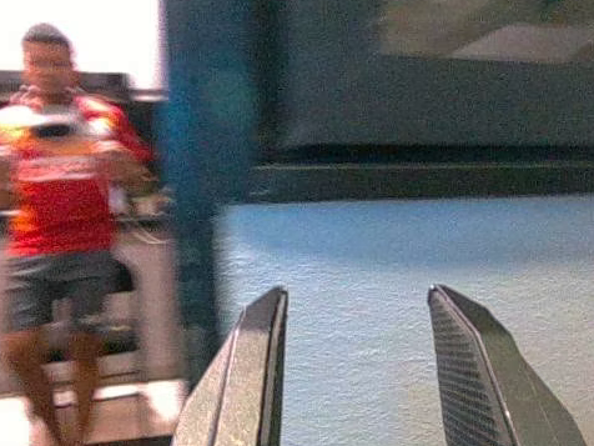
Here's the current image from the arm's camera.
1. Which one's further back, pixel (243, 216) or pixel (493, 387)?
Pixel (243, 216).
2. Nearer to camera: pixel (211, 249), or pixel (272, 382)?
Pixel (272, 382).
3. If you measured from the camera, would pixel (263, 216) or pixel (487, 329) be closer?
Pixel (487, 329).
4. Need depth of pixel (242, 256) from the camera. Report lengths in metres.
Roughly 0.330 m.
5. how far away is pixel (487, 329) from pixel (272, 382)
Report lengths in metres.
Roughly 0.038 m.
